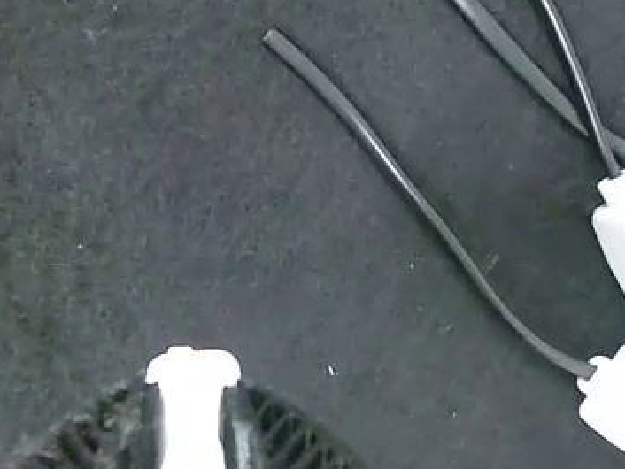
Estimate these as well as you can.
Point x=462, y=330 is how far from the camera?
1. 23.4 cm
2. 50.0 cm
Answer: 1
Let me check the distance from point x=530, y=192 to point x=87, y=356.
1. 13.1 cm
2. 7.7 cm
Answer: 1
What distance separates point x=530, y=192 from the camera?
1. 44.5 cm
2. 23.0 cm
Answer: 2
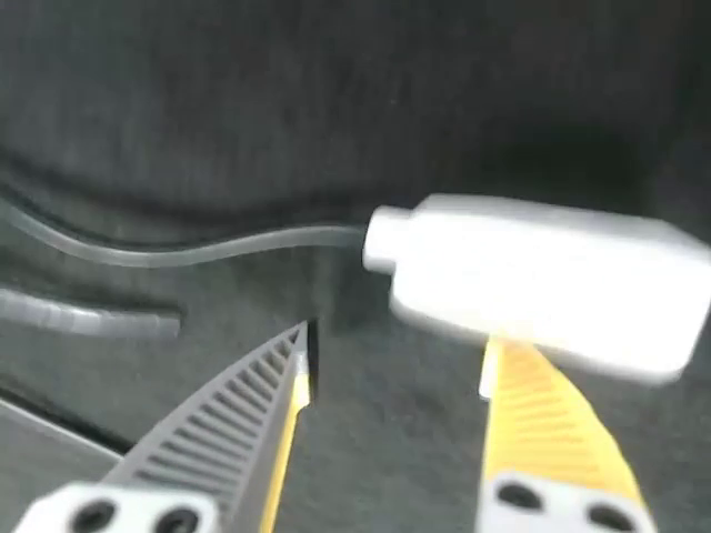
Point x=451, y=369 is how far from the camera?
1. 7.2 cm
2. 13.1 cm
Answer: 2
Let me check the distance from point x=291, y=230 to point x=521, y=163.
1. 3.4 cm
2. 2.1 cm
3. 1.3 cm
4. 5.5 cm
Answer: 4
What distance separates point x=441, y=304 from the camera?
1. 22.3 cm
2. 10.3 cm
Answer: 2
